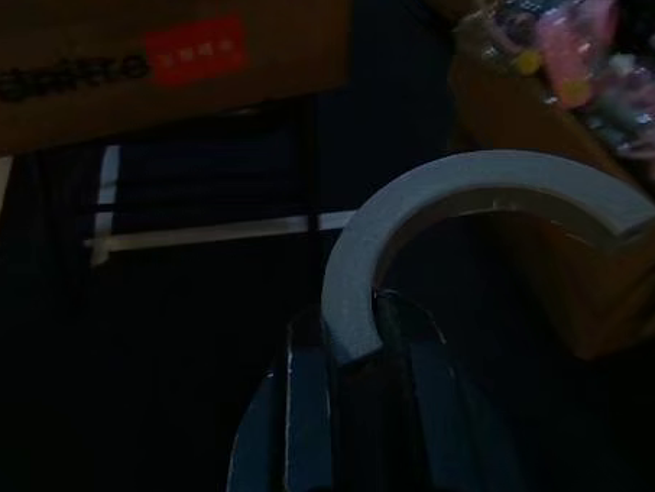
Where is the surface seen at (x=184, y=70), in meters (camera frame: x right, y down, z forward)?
(-0.140, -0.172, 0.569)

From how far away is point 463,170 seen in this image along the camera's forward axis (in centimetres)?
9.7

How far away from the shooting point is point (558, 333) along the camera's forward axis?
2.933 feet

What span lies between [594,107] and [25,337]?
0.869 meters

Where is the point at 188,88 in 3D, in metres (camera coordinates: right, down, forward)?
(-0.141, -0.159, 0.589)

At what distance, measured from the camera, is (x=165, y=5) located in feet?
1.662

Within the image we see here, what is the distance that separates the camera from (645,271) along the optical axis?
0.679m

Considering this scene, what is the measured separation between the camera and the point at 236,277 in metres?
0.957

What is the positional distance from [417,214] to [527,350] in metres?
0.845

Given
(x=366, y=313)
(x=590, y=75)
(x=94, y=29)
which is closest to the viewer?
(x=366, y=313)

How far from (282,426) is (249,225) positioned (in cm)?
96.3

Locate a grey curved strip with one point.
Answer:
(469, 204)

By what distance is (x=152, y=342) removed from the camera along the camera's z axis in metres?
0.885

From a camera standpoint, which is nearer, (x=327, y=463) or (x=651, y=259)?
(x=327, y=463)

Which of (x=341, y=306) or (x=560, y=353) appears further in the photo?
(x=560, y=353)

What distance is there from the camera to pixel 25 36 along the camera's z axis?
488 millimetres

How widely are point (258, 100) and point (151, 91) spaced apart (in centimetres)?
11.6

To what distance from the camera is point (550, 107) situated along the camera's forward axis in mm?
748
